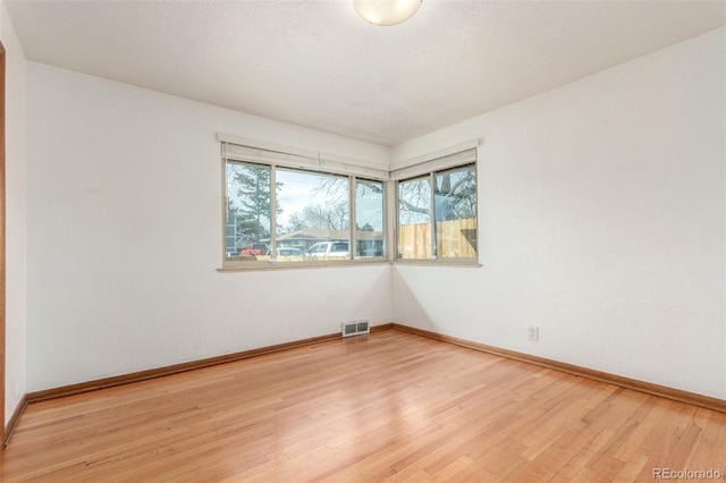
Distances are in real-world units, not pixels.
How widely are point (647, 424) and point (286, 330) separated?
3127 millimetres

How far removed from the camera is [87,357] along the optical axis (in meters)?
2.79

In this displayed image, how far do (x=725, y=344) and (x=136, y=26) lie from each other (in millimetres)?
4364

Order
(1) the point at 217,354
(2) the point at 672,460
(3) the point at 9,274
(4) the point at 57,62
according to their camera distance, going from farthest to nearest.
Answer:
(1) the point at 217,354
(4) the point at 57,62
(3) the point at 9,274
(2) the point at 672,460

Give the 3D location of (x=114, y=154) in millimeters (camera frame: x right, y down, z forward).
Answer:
(-2095, -730, 2936)

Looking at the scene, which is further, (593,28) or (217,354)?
(217,354)

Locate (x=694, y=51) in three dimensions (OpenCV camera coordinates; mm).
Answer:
(2311, -1323, 2430)

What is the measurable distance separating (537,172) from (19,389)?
443 cm

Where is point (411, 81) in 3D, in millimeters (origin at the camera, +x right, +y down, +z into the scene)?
(415, -1382, 3004)

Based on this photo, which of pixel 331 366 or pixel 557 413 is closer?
pixel 557 413

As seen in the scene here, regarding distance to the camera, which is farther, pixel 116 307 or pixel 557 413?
pixel 116 307

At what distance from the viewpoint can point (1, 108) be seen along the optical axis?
193 cm

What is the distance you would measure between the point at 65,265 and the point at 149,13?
78.0 inches

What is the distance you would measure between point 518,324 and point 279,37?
323 centimetres

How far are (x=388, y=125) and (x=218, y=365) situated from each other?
10.3ft

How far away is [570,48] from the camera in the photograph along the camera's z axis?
8.30ft

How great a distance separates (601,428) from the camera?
2084 millimetres

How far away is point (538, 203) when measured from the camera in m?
3.29

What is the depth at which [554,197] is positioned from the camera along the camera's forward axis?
3.17 meters

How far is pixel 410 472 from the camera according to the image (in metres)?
1.68

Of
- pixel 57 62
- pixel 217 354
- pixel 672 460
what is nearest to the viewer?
pixel 672 460

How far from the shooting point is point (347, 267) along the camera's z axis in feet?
14.6

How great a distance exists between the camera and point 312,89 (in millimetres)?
3133
